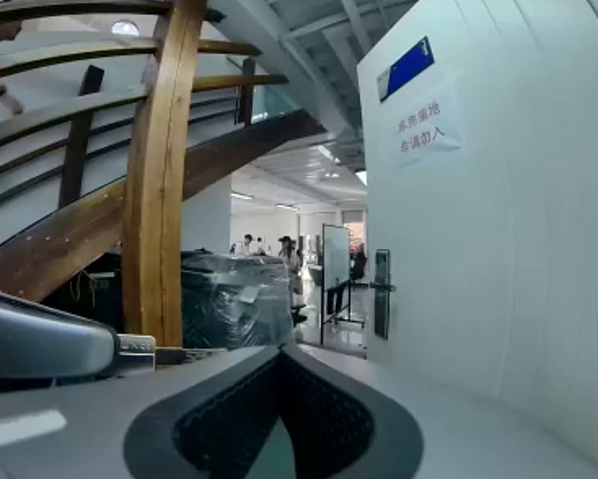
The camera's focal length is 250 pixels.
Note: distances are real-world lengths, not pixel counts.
### Point (409, 316) to point (259, 308), how far?
814 mm

### Point (466, 144) to point (168, 217), how far?
931 mm

### Point (442, 123) to point (256, 285), how far?
1144 mm

### Could you estimate how far point (496, 145) is from the camera?
497 mm

